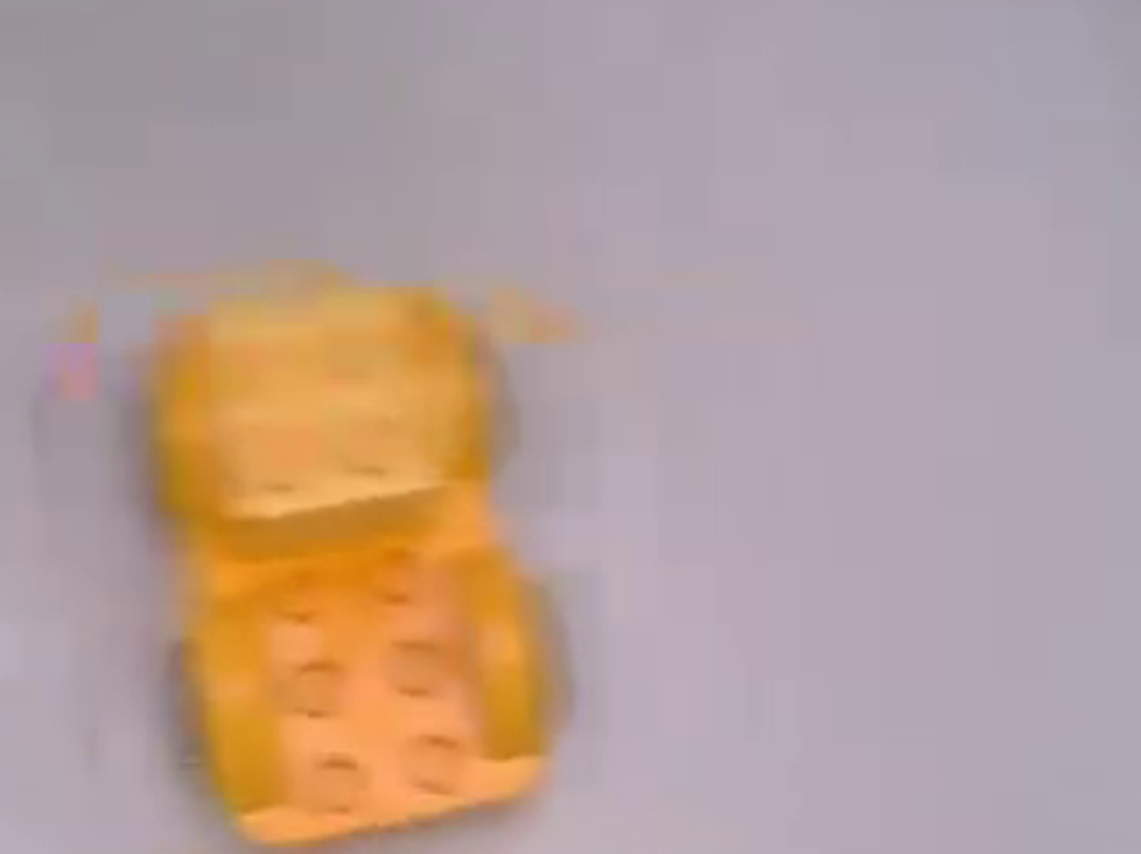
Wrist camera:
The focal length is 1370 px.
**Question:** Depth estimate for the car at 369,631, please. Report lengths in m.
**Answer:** 0.223 m

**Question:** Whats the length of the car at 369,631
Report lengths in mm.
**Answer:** 87 mm

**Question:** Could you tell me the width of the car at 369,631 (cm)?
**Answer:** 5.3 cm

